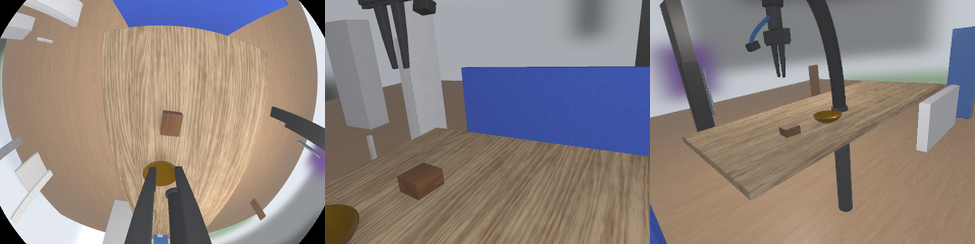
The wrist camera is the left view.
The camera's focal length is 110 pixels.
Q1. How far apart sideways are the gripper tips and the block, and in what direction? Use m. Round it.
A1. right 0.02 m

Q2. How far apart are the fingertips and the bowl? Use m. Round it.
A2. 0.33 m

